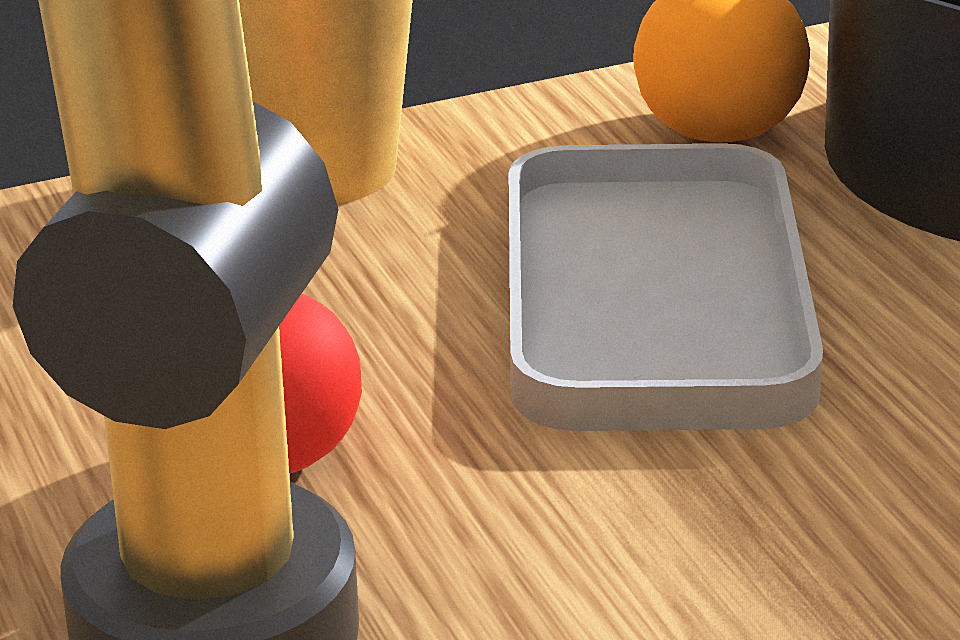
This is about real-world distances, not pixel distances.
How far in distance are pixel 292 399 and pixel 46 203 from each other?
23.7cm

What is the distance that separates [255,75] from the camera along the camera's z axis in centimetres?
93.0

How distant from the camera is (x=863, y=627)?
2.410 feet

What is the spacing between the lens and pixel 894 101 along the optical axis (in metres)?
0.922

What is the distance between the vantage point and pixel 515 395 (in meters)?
0.836

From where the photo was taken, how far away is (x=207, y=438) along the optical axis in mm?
667

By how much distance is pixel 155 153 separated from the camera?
0.621 m

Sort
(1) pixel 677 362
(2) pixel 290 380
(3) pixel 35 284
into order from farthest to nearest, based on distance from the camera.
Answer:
1. (1) pixel 677 362
2. (2) pixel 290 380
3. (3) pixel 35 284

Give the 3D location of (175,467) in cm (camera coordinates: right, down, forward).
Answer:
(-8.3, 4.0, 67.1)

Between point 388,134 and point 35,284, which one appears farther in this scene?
point 388,134

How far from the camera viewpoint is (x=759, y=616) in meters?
0.740

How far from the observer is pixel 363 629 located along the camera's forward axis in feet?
2.420

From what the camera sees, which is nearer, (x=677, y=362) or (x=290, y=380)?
(x=290, y=380)

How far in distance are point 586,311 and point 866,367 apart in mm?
103

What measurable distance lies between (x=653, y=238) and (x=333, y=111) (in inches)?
5.17

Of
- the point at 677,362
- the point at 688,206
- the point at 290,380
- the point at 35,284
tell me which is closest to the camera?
the point at 35,284

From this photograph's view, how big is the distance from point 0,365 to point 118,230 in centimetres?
26.1

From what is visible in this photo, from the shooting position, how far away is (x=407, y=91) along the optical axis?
3.081 meters

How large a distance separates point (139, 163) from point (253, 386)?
0.253 feet

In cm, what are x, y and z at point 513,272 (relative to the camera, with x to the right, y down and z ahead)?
(1.2, -1.7, 88.2)

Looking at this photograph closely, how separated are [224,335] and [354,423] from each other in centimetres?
20.7

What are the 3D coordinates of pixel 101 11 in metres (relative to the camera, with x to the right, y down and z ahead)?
(-0.093, -0.076, 0.602)
